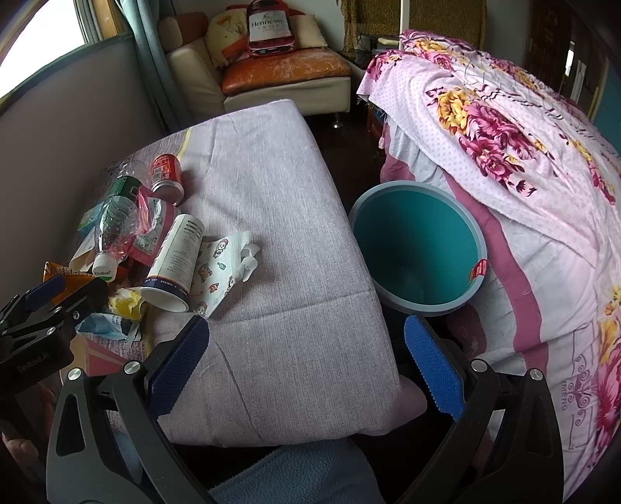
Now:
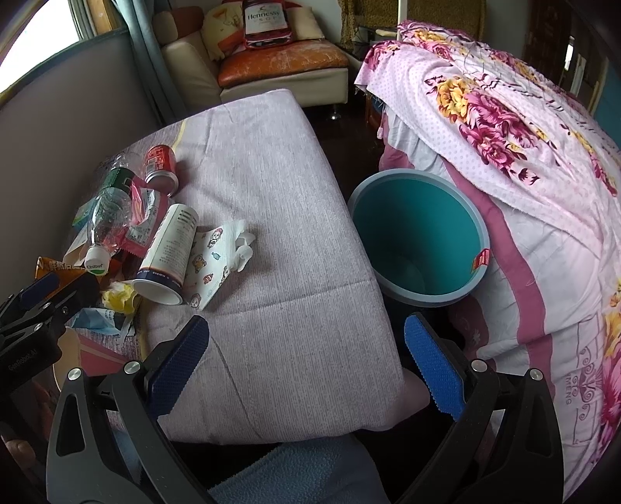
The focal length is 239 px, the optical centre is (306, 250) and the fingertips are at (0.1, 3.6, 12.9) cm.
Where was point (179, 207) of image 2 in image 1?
[185, 218]
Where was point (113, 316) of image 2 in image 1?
[120, 322]
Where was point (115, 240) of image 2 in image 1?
[122, 247]
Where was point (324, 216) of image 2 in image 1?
[325, 228]
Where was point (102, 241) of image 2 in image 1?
[109, 248]
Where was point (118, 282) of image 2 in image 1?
[125, 288]
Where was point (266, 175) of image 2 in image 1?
[269, 187]
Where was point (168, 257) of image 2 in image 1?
[176, 266]
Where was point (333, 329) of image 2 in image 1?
[332, 337]
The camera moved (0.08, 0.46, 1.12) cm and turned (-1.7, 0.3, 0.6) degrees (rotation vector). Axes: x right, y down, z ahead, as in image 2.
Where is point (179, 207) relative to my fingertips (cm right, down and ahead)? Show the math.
In image 1: (185, 218)
Lens distortion: too large to triangulate
Estimated depth: about 25.0 cm
Right of the camera: about -15.0 cm
Down from the camera: about -5.0 cm
From the fingertips = (right, down, depth) - fingertips = (-15.0, -5.0, 25.0) - (0.1, 3.6, 12.9) = (-15.1, -8.6, 12.1) cm
If I closed now, would that point be between the fingertips? no
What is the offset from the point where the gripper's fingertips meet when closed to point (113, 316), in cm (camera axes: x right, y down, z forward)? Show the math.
In image 1: (120, 322)
Lens distortion: too large to triangulate
Estimated depth: about 19.1 cm
Right of the camera: about -21.2 cm
Down from the camera: about 7.3 cm
From the fingertips = (right, down, depth) - fingertips = (-21.2, 7.3, 19.1) - (0.1, 3.6, 12.9) = (-21.3, 3.7, 6.2) cm
If I closed now, would that point be between the fingertips? no
